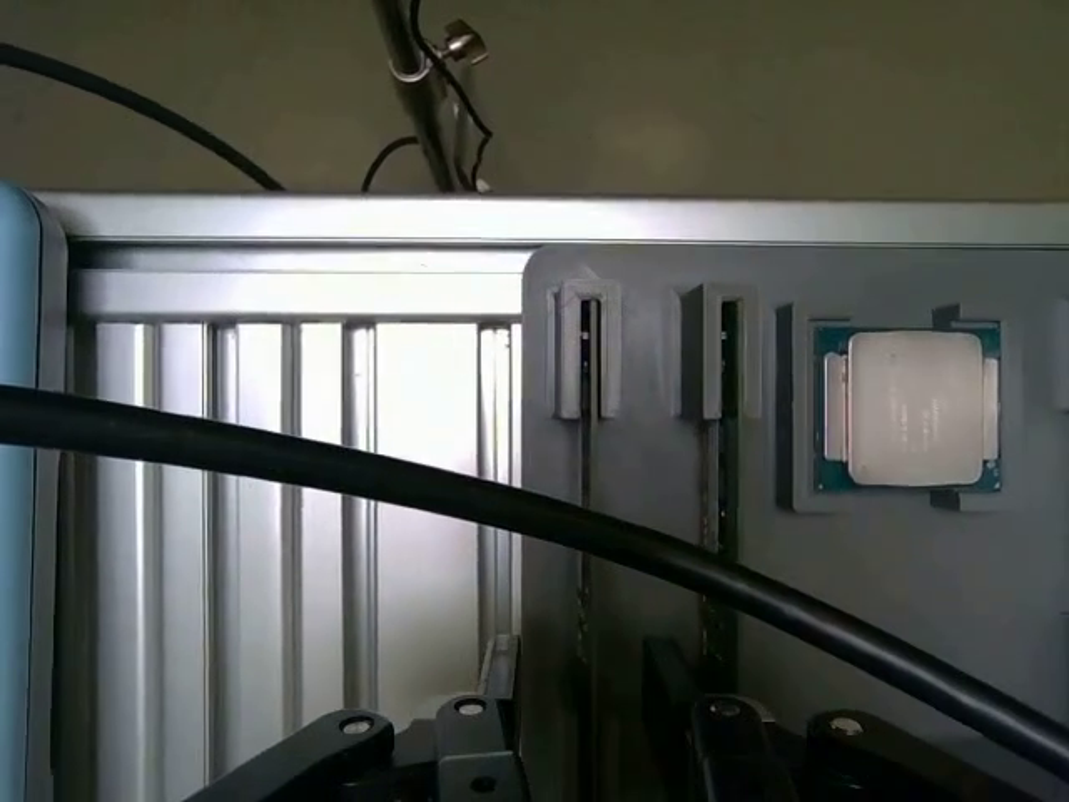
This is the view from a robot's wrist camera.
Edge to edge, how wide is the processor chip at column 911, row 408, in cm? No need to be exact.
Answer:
That'd be about 5 cm.
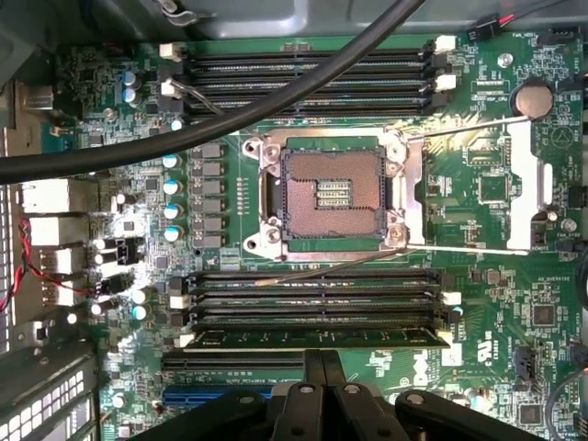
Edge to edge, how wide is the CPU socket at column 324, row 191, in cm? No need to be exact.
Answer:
That'd be about 6 cm.
